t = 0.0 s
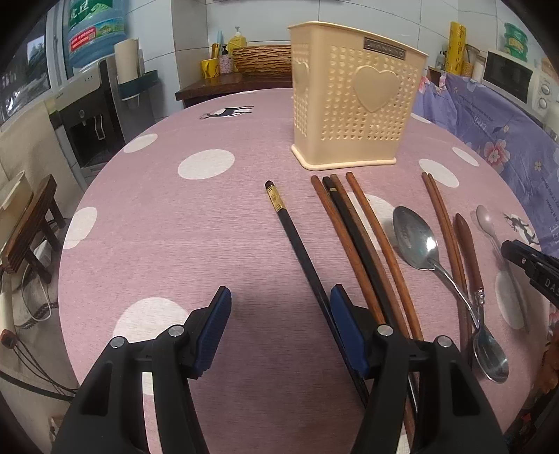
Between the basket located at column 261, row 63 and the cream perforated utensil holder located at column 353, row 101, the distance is 67.1 centimeters.
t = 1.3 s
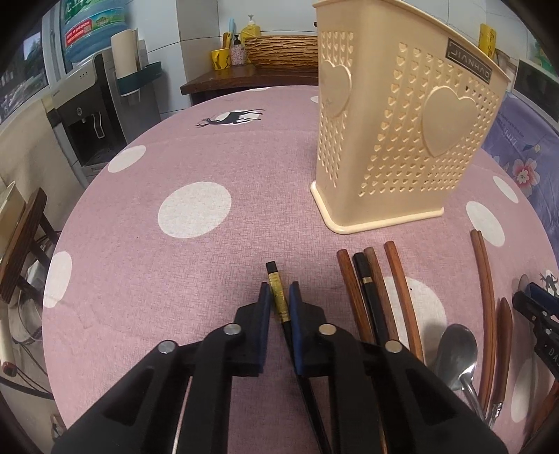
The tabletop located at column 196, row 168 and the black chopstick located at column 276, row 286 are 16.3 centimeters apart.
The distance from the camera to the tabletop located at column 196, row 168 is 21.4 centimeters.
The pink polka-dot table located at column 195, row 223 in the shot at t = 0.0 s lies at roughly 17.2 centimeters from the camera.
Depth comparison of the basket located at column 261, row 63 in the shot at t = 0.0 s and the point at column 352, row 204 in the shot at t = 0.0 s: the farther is the basket located at column 261, row 63 in the shot at t = 0.0 s.
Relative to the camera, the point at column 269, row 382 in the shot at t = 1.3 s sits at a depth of 9.6 centimeters.
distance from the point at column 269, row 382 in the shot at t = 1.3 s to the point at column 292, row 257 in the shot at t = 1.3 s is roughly 8.2 centimeters
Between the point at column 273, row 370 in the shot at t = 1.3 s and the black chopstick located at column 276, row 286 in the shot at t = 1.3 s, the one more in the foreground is the point at column 273, row 370 in the shot at t = 1.3 s.
